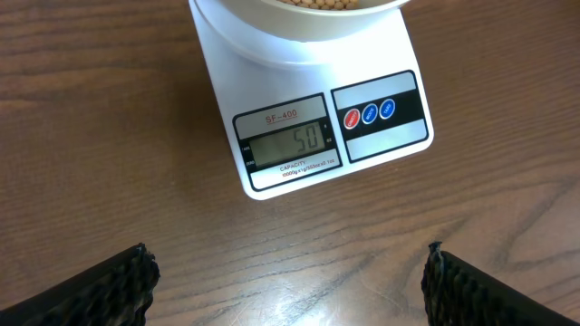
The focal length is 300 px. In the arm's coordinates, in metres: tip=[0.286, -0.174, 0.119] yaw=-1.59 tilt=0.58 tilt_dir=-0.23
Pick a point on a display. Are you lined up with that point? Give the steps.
Display: at (285, 145)
Spot straight below the gripper: (266, 227)
Offset right in the image ≈ 0.010 m
Offset up in the image ≈ 0.059 m
Image right, in the arm's axes = (cos(yaw), sin(yaw)) = (cos(-1.59), sin(-1.59)) = (-0.019, -1.000)
Image up, in the arm's axes = (-sin(yaw), cos(yaw)) = (1.000, -0.019)
Move = offset right · image right + offset up · image up = 0.010 · (-0.019, -1.000) + 0.059 · (1.000, -0.019) = (0.059, -0.011) m
New position = tip + move = (0.286, -0.174) + (0.059, -0.011) = (0.345, -0.185) m
Distance to move = √(0.059² + (-0.011)²) = 0.060 m
Lined up (within 0.02 m)? 0.060 ≥ 0.02, so no
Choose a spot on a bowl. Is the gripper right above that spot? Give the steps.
Bowl: at (294, 23)
Spot straight below the gripper: (266, 227)
Offset right in the image ≈ 0.006 m
Offset up in the image ≈ 0.106 m
Image right, in the arm's axes = (cos(yaw), sin(yaw)) = (cos(-1.59), sin(-1.59)) = (-0.019, -1.000)
Image up, in the arm's axes = (-sin(yaw), cos(yaw)) = (1.000, -0.019)
Move = offset right · image right + offset up · image up = 0.006 · (-0.019, -1.000) + 0.106 · (1.000, -0.019) = (0.106, -0.008) m
New position = tip + move = (0.286, -0.174) + (0.106, -0.008) = (0.392, -0.182) m
Distance to move = √(0.106² + (-0.008)²) = 0.106 m
Lined up (within 0.02 m)? 0.106 ≥ 0.02, so no
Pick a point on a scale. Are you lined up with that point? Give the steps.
Scale: at (323, 100)
Spot straight below the gripper: (266, 227)
Offset right in the image ≈ 0.036 m
Offset up in the image ≈ 0.092 m
Image right, in the arm's axes = (cos(yaw), sin(yaw)) = (cos(-1.59), sin(-1.59)) = (-0.019, -1.000)
Image up, in the arm's axes = (-sin(yaw), cos(yaw)) = (1.000, -0.019)
Move = offset right · image right + offset up · image up = 0.036 · (-0.019, -1.000) + 0.092 · (1.000, -0.019) = (0.091, -0.038) m
New position = tip + move = (0.286, -0.174) + (0.091, -0.038) = (0.377, -0.212) m
Distance to move = √(0.091² + (-0.038)²) = 0.099 m
Lined up (within 0.02 m)? 0.099 ≥ 0.02, so no
